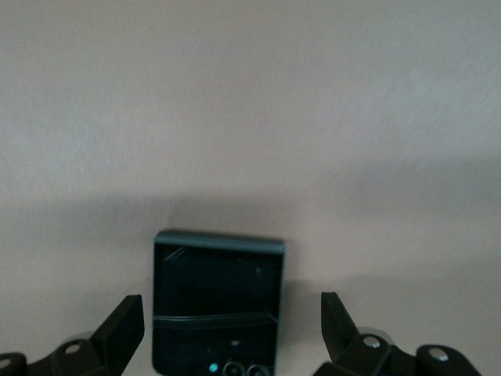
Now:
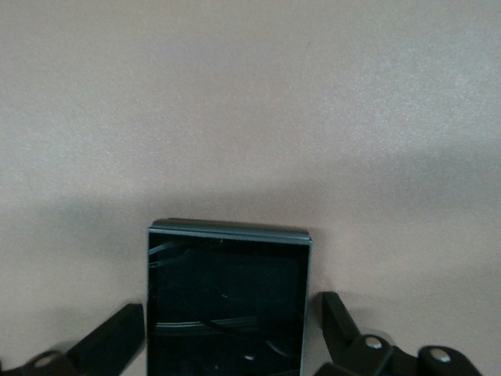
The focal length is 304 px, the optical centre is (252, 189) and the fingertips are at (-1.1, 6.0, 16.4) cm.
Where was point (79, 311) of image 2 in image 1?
[97, 292]
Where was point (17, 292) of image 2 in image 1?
[46, 274]
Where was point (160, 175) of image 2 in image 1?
[163, 179]
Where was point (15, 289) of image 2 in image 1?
[44, 272]
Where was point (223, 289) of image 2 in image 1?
[214, 289]
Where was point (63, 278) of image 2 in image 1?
[84, 264]
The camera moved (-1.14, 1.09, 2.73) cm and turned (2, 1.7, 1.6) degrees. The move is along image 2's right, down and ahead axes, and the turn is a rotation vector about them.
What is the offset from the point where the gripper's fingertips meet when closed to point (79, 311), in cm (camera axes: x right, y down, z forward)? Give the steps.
Match in image 1: (97, 292)
Lens distortion: small
With the camera's turn undone = (97, 292) rotated by (-2, -1.7, -1.6) degrees = (87, 310)
Parallax in x = 87 - 79 = 8 px, too small to triangulate
Estimated depth ≈ 15.5 cm
Right of the camera = (x - centre x) × depth / focal length = (79 - 252) × 15.5 / 304 = -8.8 cm
Down from the camera = (y - centre y) × depth / focal length = (311 - 189) × 15.5 / 304 = 6.2 cm
Offset = (right, down, depth) - fingertips = (-8.8, 6.2, 15.5) - (-1.1, 6.0, 16.4) = (-7.7, 0.2, -0.9) cm
Between the fingers? no
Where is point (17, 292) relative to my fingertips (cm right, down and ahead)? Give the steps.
Match in image 1: (46, 274)
Lens distortion: small
With the camera's turn undone = (46, 274) rotated by (-2, -1.7, -1.6) degrees = (33, 294)
Parallax in x = 33 - 17 = 16 px
Pixels from centre = 33 - 252 = -219 px
Depth = (focal length × move right - pixels from centre × move ahead) / parallax = (304 × (-1.14) - (-219) × 2.73) / 16 = (-346.56 - (-597.87)) / 16 = 251.31 / 16 = 15.7 cm
Right of the camera ≈ -12.3 cm
Down from the camera ≈ 5.4 cm
Offset = (right, down, depth) - fingertips = (-12.3, 5.4, 15.7) - (-1.1, 6.0, 16.4) = (-11.2, -0.6, -0.7) cm
Between the fingers? no
